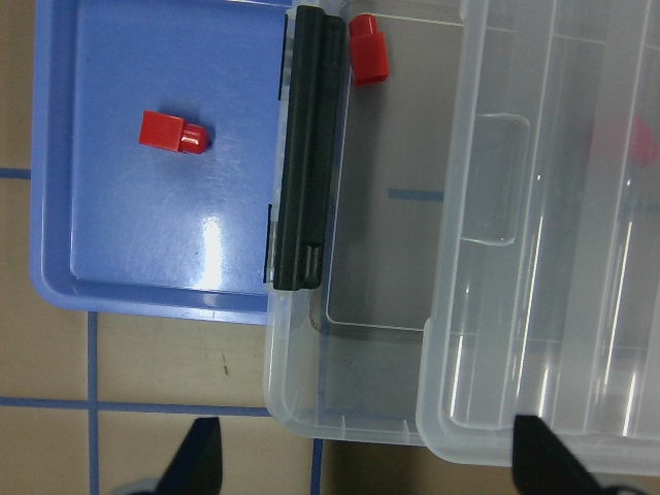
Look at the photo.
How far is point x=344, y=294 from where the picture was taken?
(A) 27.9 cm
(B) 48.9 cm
(B) 48.9 cm
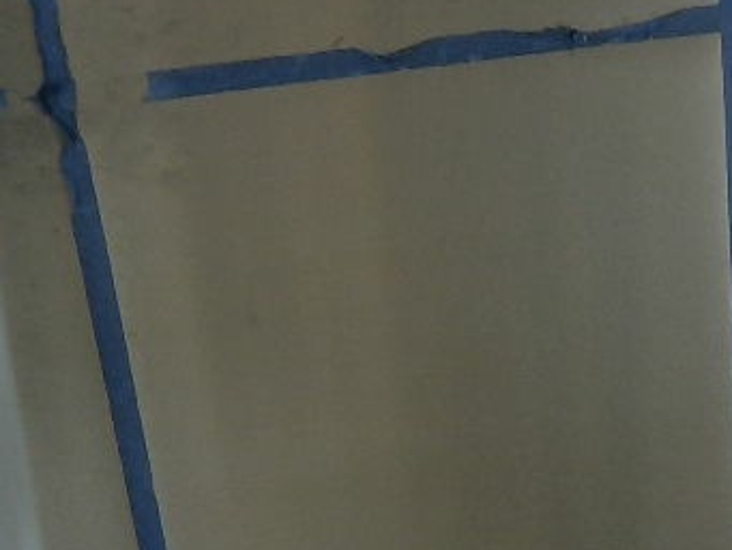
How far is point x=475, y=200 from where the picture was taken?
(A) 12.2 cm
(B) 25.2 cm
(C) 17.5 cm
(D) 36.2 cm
(D) 36.2 cm
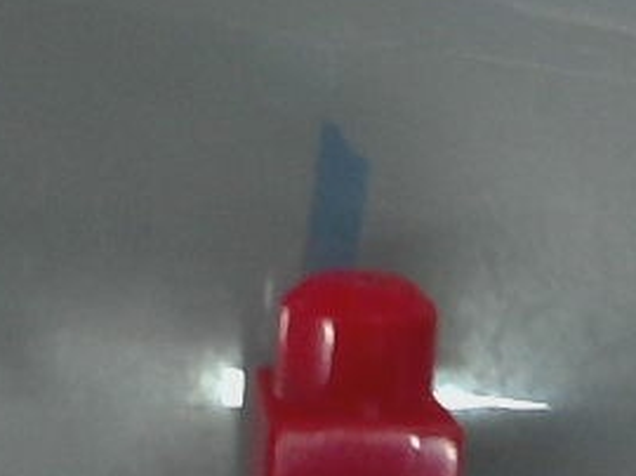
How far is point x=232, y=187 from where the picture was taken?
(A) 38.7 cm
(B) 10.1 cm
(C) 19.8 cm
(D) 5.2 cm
(C) 19.8 cm
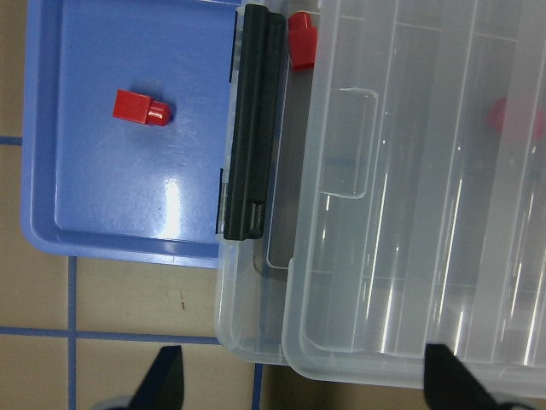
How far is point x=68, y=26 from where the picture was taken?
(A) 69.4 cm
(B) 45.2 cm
(B) 45.2 cm
